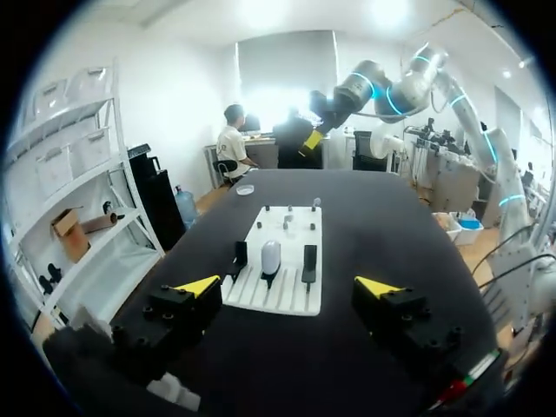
point (x=228, y=128) depth	1685 mm
lens-to-point (x=160, y=95) distance	1373 mm
point (x=248, y=260) / point (x=228, y=128) distance	1752 mm
